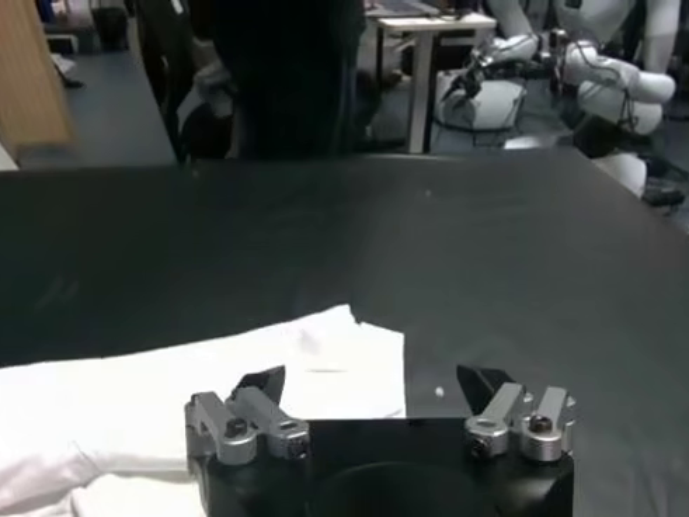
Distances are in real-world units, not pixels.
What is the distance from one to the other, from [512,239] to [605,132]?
173.0cm

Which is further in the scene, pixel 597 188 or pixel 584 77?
pixel 584 77

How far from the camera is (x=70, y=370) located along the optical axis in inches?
12.44

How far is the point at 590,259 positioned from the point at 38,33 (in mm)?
2592

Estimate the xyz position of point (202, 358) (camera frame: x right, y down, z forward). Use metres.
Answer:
(-0.103, 0.073, 0.335)

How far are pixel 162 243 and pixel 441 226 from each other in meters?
0.282

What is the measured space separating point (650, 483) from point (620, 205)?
33.9 centimetres

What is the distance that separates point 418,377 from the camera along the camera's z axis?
32.5 centimetres

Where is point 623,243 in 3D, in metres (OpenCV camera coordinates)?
(0.278, -0.015, 0.453)

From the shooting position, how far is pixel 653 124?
5.772 feet

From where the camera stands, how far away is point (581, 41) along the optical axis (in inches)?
50.29

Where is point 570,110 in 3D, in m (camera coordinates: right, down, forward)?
(1.519, -0.993, 3.077)

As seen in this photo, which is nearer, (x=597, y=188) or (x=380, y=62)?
(x=597, y=188)

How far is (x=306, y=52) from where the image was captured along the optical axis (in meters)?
0.908

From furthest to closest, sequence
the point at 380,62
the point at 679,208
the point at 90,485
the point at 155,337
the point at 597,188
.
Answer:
the point at 380,62 → the point at 679,208 → the point at 597,188 → the point at 155,337 → the point at 90,485

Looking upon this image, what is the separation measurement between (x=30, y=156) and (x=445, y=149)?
2.221m

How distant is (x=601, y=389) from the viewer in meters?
0.315

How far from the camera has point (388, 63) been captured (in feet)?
11.974

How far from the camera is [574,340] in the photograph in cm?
35.1

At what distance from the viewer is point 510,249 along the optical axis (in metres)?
0.448

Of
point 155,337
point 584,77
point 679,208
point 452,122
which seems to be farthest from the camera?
point 452,122

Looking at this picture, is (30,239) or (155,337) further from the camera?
(30,239)

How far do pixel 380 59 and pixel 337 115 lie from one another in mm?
2662
